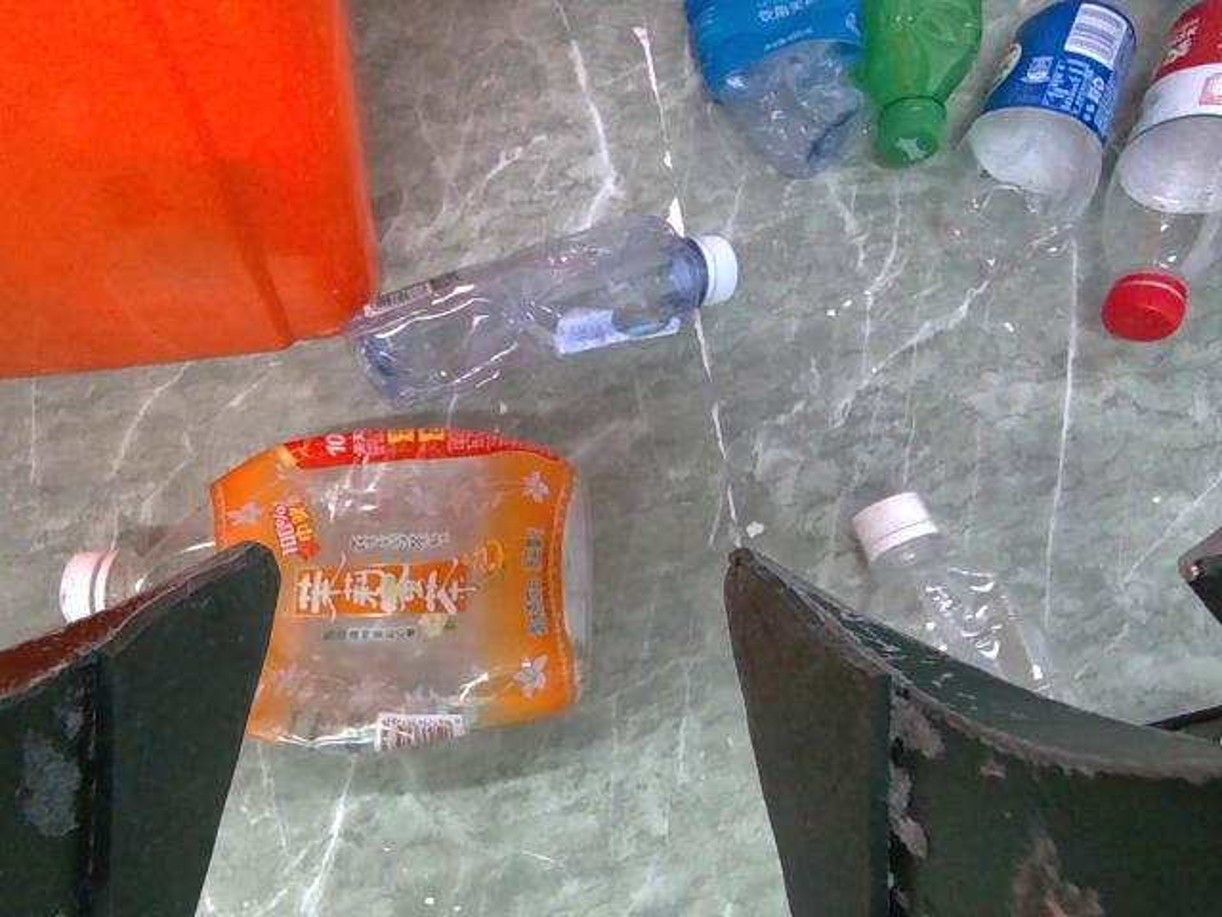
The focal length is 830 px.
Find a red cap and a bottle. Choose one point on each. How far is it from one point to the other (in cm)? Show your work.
Red cap: at (1144, 306), depth ≈ 37.9 cm
Bottle: at (592, 291), depth ≈ 35.8 cm
Gap across the image ≈ 25.9 cm
Depth gap = 37.9 - 35.8 = 2.1 cm
Distance = √(gap across the image² + depth gap²) = √(25.9² + 2.1²) = 26.0 cm
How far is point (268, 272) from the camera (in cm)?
31.8
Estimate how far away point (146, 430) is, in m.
0.372
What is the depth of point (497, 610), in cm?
29.5
